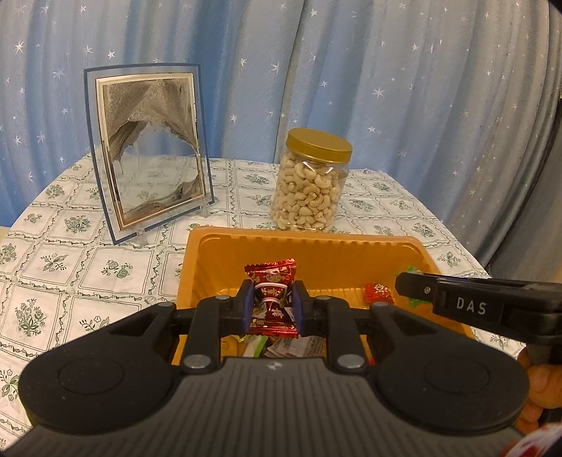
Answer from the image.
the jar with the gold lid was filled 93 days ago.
> The dark red candy wrapper seen at 273,298: more than 10 in from the lens or not? (Y/N)
N
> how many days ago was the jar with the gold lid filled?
it was filled 93 days ago.
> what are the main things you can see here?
orange bin, jar, frame, curtains, floral tablecloth, wrapped items
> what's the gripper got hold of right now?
it's holding a small item in a shiny red wrapper.
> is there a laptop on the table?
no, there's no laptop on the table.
